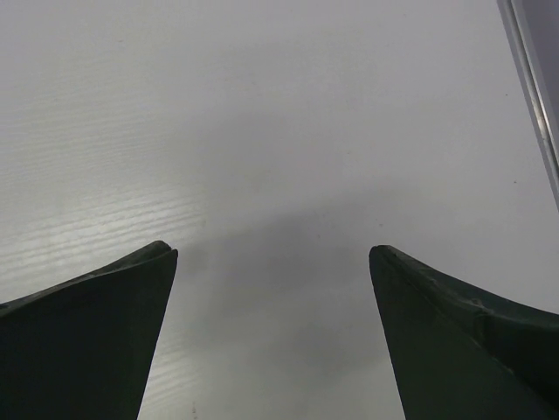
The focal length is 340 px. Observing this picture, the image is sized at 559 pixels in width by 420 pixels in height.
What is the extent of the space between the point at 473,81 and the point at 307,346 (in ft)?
0.781

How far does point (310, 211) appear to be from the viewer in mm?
233

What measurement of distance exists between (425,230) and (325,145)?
3.80 inches

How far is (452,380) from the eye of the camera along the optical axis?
0.264 ft

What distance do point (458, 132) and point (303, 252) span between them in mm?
154

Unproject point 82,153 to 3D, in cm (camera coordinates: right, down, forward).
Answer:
(-11.8, -3.2, 20.6)

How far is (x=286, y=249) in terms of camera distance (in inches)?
8.95

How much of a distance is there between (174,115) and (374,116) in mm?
140

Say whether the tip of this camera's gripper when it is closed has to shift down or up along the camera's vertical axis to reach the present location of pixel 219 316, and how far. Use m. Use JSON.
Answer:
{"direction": "down", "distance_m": 0.050}

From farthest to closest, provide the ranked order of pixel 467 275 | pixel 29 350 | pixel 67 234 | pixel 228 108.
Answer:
pixel 467 275
pixel 228 108
pixel 67 234
pixel 29 350

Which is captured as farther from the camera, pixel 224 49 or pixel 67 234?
pixel 224 49

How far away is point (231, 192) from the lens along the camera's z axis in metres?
0.223

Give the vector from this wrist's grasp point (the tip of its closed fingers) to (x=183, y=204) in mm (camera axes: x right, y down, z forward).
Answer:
(-56, -20, 67)

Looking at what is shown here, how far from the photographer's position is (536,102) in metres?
0.293

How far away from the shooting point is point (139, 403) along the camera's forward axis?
114 mm

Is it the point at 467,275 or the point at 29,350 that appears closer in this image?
the point at 29,350

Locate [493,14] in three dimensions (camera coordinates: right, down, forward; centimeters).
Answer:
(17.9, -15.9, 28.1)

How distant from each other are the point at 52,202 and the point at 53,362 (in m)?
0.161

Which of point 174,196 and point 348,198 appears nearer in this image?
point 174,196

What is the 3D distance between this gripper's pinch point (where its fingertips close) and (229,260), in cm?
7.7

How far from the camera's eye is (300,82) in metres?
0.240

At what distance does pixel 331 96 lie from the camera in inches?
9.59

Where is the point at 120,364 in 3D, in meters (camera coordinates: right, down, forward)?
(-0.046, 0.046, 0.099)

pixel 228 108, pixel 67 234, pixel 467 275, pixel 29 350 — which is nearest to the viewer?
pixel 29 350

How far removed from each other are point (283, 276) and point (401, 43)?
19.6 centimetres

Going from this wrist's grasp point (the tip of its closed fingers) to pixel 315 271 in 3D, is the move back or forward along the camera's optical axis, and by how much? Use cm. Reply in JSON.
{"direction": "forward", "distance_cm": 8.1}

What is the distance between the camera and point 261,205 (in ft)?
0.743
